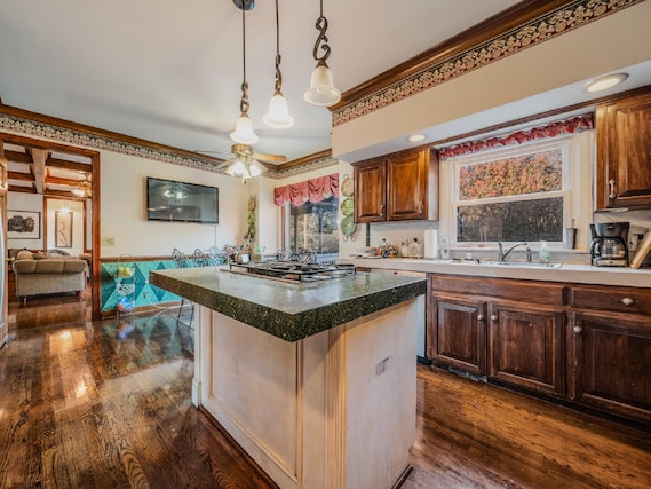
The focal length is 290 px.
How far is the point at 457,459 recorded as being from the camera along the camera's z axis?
1.44 meters

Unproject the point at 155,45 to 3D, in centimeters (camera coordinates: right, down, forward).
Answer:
(-127, -149, 216)

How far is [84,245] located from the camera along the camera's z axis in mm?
8561

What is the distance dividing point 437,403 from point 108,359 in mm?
2790

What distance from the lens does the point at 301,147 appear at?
14.4 feet

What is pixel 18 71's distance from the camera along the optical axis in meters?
2.51

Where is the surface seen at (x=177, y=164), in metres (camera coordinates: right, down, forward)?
(-2.36, -1.28, 4.62)

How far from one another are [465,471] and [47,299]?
6.87 m

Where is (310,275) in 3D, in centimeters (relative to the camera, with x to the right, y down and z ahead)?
(-7, 14, 132)

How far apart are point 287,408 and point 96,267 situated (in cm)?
399

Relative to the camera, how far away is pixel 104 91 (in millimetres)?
2815

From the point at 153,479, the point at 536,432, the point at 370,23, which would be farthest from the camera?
the point at 370,23

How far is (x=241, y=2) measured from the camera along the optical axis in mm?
1777

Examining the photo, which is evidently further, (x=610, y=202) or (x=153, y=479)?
(x=610, y=202)

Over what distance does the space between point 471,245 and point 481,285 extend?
2.39 ft

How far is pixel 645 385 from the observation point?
159cm

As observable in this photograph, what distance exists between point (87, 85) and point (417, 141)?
3.13m

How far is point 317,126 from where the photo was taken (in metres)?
3.60

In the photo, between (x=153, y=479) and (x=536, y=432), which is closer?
(x=153, y=479)

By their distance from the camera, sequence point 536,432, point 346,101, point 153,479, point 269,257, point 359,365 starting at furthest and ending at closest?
point 269,257 > point 346,101 > point 536,432 > point 153,479 > point 359,365

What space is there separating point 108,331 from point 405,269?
3.46 m

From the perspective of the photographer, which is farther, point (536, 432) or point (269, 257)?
point (269, 257)

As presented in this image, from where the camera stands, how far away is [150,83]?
2660 mm
